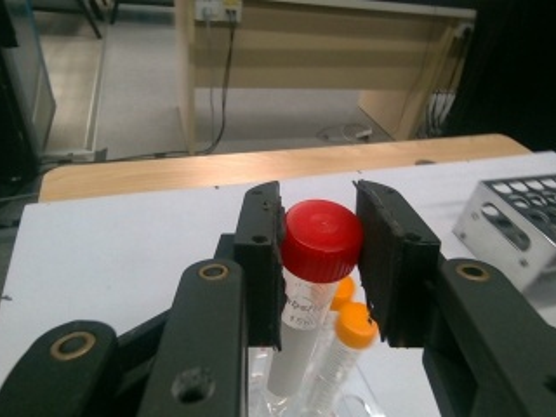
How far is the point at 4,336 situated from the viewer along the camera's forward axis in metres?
0.278

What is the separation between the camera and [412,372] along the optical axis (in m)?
0.297

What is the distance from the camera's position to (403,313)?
0.270ft

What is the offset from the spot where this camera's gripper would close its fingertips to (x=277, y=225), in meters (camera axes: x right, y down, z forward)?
(-0.010, 0.002, -0.019)

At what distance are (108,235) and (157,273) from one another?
7.2 cm

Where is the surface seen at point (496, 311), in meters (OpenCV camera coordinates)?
(0.035, 0.017, 0.061)

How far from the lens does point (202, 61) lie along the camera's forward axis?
4.886 feet

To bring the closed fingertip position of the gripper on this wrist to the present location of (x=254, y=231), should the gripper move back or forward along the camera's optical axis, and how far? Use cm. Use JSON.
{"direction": "back", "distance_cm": 2.8}

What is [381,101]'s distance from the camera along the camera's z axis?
2.114 meters

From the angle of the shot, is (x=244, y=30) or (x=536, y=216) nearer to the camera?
(x=536, y=216)

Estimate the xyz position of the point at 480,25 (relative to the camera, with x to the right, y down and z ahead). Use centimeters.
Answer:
(74.6, -67.6, 137.7)

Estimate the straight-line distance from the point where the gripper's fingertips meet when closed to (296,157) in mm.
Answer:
468

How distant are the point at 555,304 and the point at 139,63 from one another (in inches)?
109.88

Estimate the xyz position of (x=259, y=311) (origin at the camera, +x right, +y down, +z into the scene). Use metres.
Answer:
(-0.004, 0.023, 0.083)

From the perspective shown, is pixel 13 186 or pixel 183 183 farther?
pixel 13 186

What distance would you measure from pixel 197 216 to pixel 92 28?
127.66 inches

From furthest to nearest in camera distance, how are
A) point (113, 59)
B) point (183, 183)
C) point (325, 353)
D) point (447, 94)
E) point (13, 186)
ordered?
point (113, 59), point (447, 94), point (13, 186), point (183, 183), point (325, 353)

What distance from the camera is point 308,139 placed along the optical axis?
2019 millimetres

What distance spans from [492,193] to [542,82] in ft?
3.857

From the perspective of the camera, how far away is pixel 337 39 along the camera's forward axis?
1561 millimetres

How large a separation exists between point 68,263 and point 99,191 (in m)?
0.137

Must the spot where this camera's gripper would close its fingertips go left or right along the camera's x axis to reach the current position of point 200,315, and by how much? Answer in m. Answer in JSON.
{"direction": "left", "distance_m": 0.023}

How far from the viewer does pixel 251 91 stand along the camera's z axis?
244.6 cm

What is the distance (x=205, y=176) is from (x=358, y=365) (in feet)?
1.024

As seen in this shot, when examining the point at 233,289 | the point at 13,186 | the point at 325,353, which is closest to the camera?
the point at 233,289

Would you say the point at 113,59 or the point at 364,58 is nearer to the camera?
the point at 364,58

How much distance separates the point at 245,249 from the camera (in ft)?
0.258
